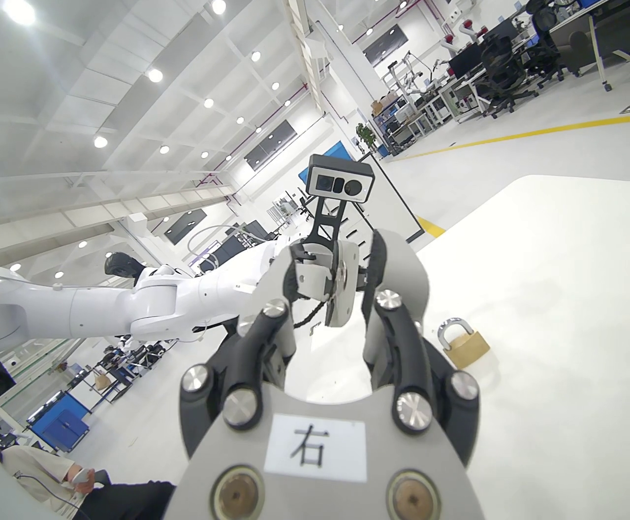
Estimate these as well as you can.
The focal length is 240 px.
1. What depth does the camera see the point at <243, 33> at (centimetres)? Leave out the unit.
349.8
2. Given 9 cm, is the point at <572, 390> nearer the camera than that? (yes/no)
No.
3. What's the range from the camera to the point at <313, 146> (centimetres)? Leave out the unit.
548.6
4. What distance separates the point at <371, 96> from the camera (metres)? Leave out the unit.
4.470
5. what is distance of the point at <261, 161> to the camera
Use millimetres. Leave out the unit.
5673
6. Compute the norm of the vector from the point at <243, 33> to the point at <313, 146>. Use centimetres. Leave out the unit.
246.1
